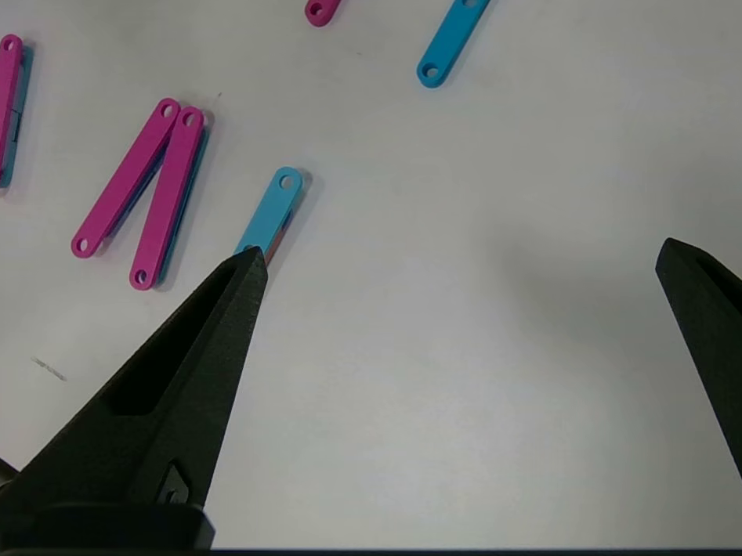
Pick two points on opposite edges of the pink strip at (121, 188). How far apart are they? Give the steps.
Actual size ≈ 12.9 cm
Edges: (78, 257), (176, 101)
Size in the image = √((176 - 78)² + (257 - 101)²) = 184 px
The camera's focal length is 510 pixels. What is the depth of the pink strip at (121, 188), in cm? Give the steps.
Depth = focal length · actual size / size in the image = 510 · 12.9 / 184 = 35.8 cm
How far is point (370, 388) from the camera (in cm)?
30.4
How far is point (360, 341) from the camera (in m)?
0.309
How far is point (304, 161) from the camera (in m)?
0.335
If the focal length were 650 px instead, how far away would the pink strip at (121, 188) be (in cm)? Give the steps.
Depth = focal length · actual size / size in the image = 650 · 12.9 / 184 = 45.6 cm
